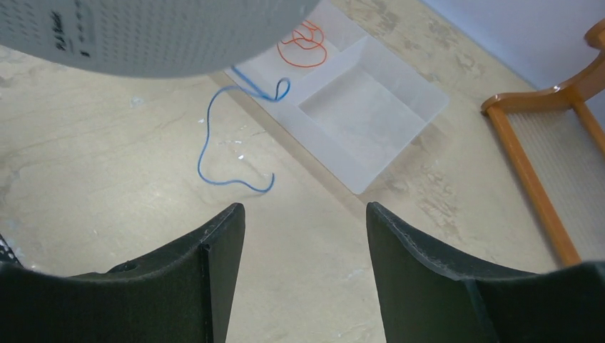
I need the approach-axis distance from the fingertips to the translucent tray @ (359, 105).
The translucent tray @ (359, 105): 27.4cm.
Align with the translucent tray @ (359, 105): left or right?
Right, that's it.
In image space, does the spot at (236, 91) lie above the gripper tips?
Yes.
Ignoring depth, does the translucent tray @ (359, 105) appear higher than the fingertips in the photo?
Yes.
